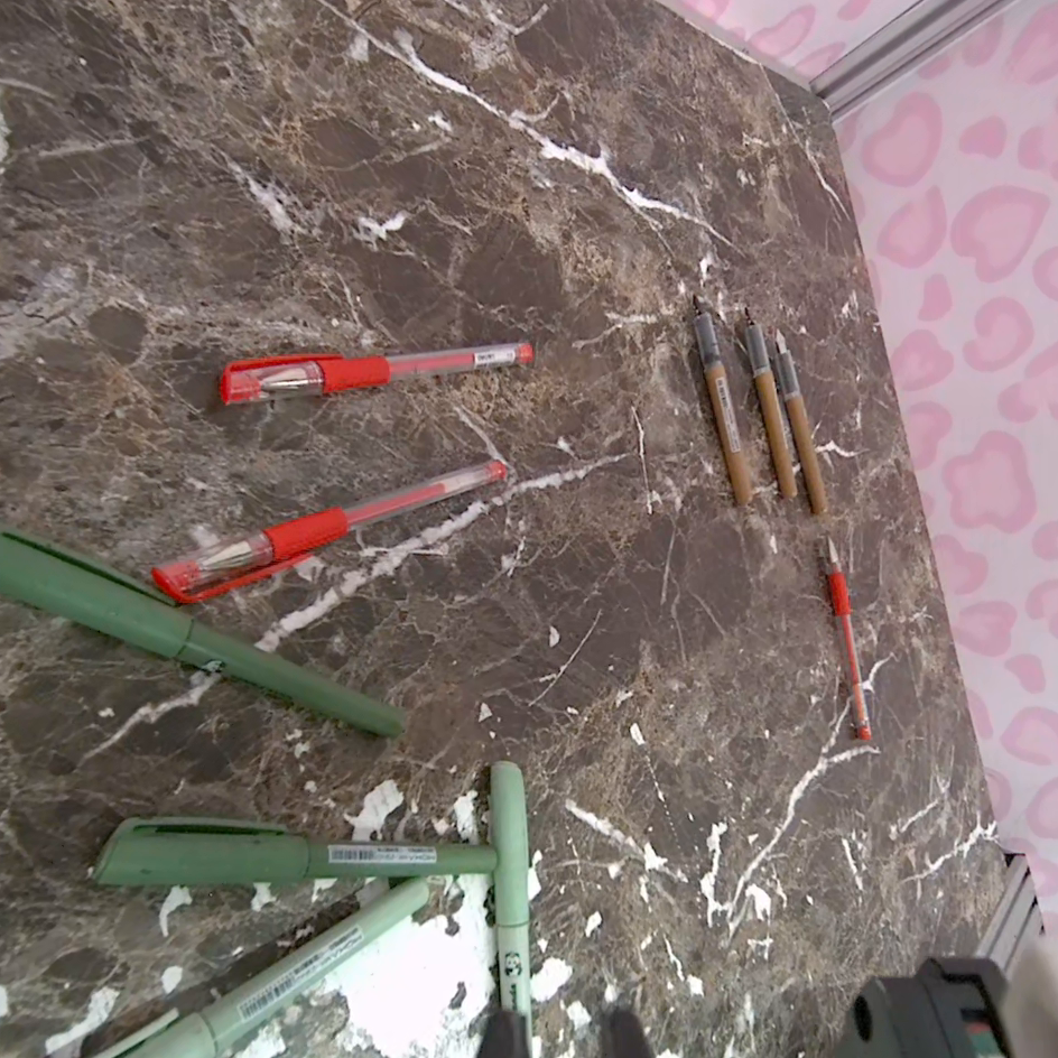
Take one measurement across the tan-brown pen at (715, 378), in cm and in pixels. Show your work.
Real size ~ 12.5 cm
Edge pixels: (696, 296), (745, 504)
Size in the image = sqrt((745 - 696)**2 + (504 - 296)**2) = 214 px
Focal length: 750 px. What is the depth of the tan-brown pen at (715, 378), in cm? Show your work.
Depth = focal length * real size / size in the image = 750 * 12.5 / 214 = 43.8 cm
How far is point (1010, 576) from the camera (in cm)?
72.7
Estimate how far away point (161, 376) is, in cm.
24.1
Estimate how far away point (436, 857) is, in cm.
27.2
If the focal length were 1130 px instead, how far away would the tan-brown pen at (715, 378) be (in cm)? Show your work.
Depth = focal length * real size / size in the image = 1130 * 12.5 / 214 = 66.0 cm
